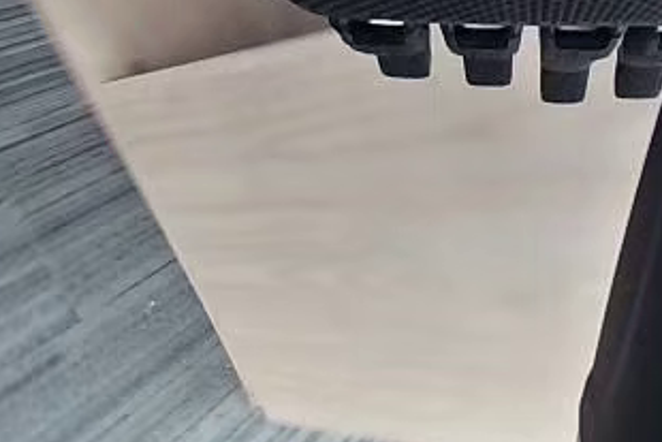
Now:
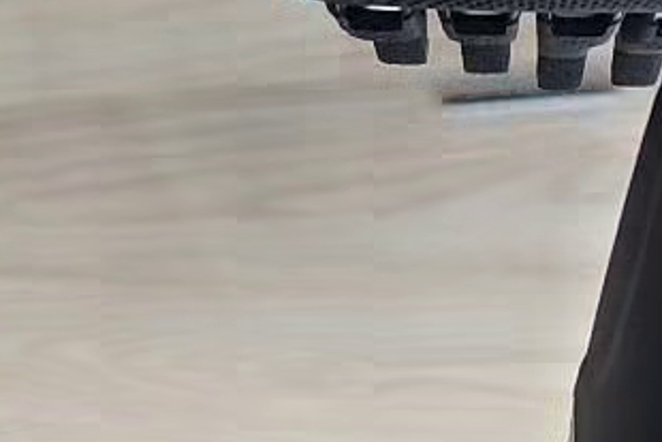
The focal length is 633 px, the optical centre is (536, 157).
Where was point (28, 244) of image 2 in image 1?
[284, 179]
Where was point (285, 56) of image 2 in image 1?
out of view
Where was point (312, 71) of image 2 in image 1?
out of view
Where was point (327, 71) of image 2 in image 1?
out of view
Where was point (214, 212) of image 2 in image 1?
[445, 139]
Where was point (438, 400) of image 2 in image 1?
hidden
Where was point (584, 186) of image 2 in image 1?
out of view
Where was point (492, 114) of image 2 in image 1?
out of view
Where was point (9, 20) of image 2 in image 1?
out of view
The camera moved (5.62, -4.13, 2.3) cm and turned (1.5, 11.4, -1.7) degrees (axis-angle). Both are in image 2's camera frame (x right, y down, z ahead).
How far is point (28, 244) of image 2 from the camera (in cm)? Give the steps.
In image 1: (284, 179)
Lens distortion: small
Without the rotation = (284, 179) rotated by (-1.5, -11.4, 1.7) degrees = (122, 189)
Shift in x = 122 - 28 = 94 px
Pixels from centre = 122 - 536 = -414 px
Depth = (focal length * move right - pixels from centre * move ahead) / shift = (633 * 5.62 - (-414) * 2.3) / 94 = (3557.46 - (-952.2)) / 94 = 4509.66 / 94 = 48.0 cm
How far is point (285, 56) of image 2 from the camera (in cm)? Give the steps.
In image 1: out of view, so can't triangulate
Estimated depth: about 37.0 cm
